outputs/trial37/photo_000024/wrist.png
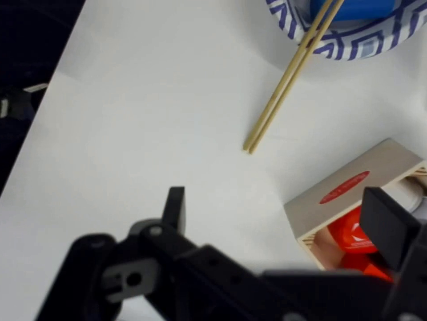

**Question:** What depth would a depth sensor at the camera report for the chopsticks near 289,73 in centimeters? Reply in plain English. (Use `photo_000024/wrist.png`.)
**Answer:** The camera is 29.8 centimeters from the chopsticks near 289,73.

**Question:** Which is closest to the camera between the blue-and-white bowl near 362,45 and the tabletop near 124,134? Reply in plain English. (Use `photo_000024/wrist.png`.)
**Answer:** Looks like the blue-and-white bowl.

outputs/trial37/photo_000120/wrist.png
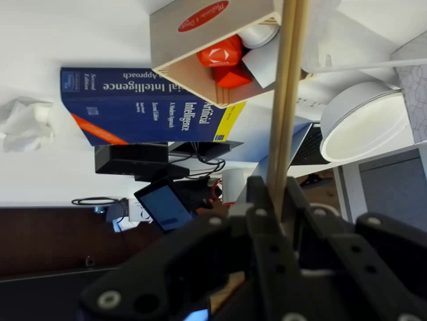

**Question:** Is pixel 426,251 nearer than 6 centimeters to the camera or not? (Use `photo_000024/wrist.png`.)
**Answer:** no

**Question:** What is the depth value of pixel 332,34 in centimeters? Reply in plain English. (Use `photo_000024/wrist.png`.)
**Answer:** Roughly 28.1 centimeters.

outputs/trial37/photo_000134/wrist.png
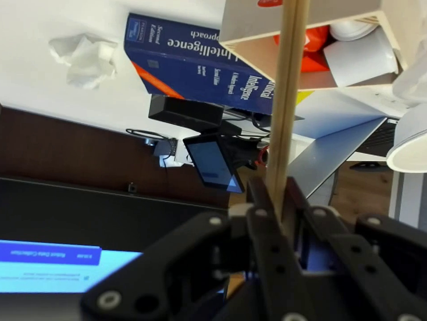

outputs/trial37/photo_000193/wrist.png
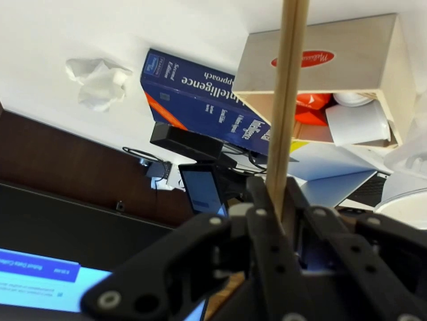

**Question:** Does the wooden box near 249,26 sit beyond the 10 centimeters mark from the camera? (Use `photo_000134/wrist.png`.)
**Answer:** yes

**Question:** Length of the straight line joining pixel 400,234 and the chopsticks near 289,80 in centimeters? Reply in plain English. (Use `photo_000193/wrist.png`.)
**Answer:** My estimate is 7.1 centimeters.

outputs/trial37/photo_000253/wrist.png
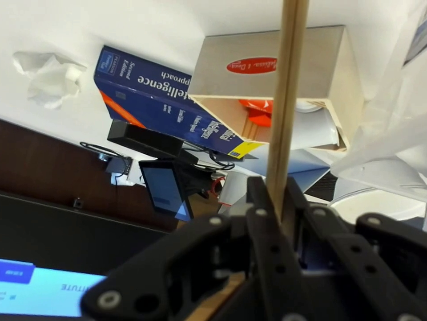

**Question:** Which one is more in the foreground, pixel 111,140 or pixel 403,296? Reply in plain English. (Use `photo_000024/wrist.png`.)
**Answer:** Pixel 403,296, it seems.

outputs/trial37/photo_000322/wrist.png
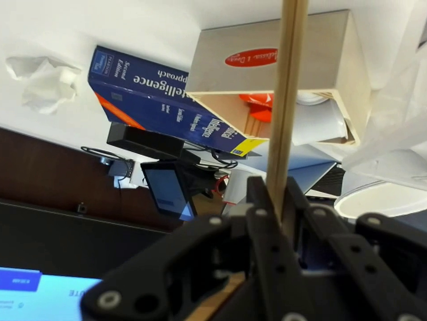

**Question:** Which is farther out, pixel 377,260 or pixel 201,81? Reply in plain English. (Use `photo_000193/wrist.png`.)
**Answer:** Looks like pixel 201,81.

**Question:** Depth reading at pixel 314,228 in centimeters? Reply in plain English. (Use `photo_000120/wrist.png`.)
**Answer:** I'd estimate 11.7 centimeters.

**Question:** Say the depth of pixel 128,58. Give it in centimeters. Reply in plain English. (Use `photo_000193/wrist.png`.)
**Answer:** About 45.2 centimeters from the camera.

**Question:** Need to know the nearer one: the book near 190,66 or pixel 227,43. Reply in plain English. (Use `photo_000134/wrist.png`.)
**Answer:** Pixel 227,43, it seems.

